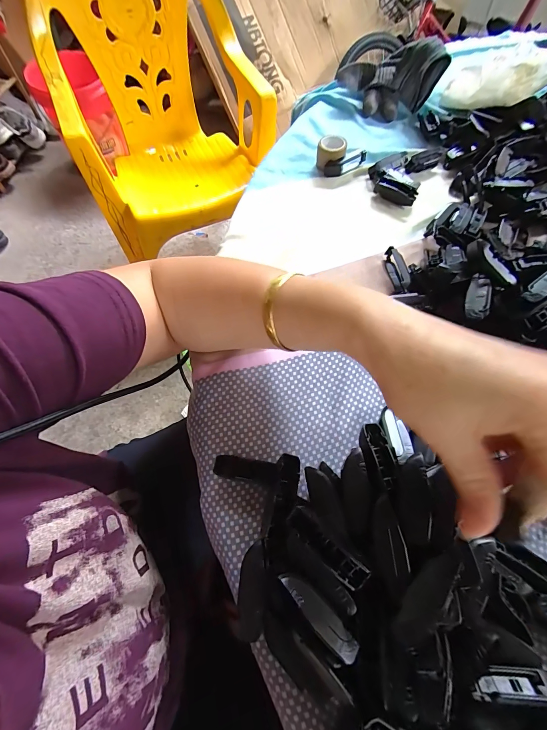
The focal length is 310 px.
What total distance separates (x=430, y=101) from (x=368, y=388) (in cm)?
44.1

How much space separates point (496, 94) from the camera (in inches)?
15.19

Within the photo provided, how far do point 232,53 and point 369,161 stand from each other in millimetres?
994

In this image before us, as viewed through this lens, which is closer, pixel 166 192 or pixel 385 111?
pixel 385 111

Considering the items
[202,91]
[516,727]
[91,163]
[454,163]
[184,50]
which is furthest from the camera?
[202,91]

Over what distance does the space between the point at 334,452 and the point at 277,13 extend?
228.0cm

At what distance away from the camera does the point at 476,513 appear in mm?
142

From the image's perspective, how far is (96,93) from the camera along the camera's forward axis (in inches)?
50.35

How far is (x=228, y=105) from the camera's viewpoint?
1.858 meters

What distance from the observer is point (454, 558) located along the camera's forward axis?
17.5cm

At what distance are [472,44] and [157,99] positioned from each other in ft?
3.218

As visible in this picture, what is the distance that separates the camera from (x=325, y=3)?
4.665ft

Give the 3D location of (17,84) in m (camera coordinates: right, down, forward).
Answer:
(-1.385, -1.517, 1.687)

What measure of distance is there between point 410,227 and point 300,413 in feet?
0.827

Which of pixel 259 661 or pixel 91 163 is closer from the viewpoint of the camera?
pixel 259 661

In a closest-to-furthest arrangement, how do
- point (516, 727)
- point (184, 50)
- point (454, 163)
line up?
1. point (516, 727)
2. point (454, 163)
3. point (184, 50)

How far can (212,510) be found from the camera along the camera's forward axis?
0.790 feet

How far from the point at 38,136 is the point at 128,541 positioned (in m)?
2.270

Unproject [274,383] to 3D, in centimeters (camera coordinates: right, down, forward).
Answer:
(0.1, 1.6, 27.4)

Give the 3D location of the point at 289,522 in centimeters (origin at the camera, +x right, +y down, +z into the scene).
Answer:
(1.0, 10.1, 20.0)

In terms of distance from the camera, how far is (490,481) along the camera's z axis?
0.141 m

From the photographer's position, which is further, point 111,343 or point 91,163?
point 91,163

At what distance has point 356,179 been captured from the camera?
387mm
